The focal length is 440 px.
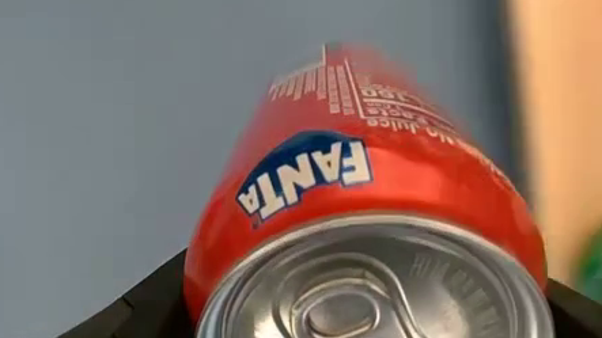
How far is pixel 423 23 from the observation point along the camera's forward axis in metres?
0.250

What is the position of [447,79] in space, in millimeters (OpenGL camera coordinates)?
(83, 50, -250)

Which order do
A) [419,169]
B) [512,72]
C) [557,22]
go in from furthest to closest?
[512,72] → [557,22] → [419,169]

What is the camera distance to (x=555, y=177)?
20.2 cm

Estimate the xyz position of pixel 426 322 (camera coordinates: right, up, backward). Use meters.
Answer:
(0.020, -0.024, -0.068)

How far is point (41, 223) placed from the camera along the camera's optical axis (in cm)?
26.4

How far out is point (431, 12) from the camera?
0.821 ft

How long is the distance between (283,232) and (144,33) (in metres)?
0.231

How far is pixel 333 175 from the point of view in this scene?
0.066 metres

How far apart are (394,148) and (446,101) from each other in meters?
0.197

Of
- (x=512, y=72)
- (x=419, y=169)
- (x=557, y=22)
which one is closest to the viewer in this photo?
(x=419, y=169)

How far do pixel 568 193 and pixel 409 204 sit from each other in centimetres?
17.9

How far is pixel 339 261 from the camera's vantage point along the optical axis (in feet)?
0.213

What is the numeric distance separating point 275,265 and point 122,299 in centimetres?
3.0

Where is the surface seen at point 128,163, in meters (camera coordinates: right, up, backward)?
(-0.101, 0.003, -0.260)

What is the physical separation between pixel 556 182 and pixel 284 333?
18.2 centimetres

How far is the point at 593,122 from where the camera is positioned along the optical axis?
0.201m

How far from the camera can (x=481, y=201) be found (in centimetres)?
6.6

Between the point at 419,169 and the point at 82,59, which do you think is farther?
the point at 82,59

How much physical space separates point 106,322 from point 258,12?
0.219 m

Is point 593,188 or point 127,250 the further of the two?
point 127,250

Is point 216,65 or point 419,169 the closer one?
point 419,169

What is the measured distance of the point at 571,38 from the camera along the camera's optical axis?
201 millimetres
